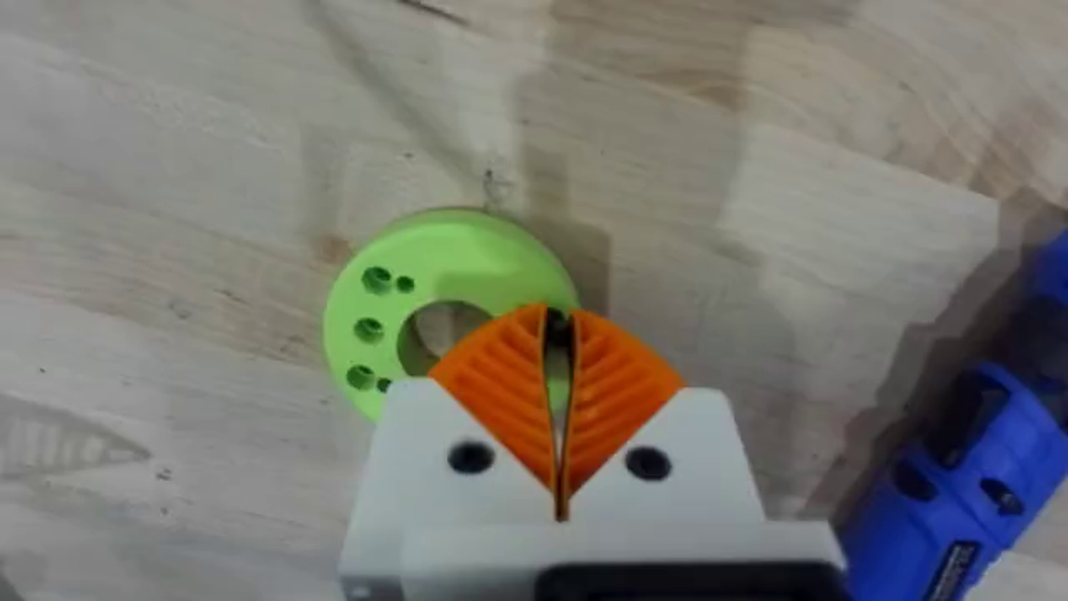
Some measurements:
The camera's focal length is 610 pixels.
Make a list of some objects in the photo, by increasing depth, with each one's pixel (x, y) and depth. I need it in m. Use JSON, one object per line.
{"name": "green plastic ring", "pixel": [491, 264], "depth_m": 0.199}
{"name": "blue power tool", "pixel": [962, 493], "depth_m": 0.218}

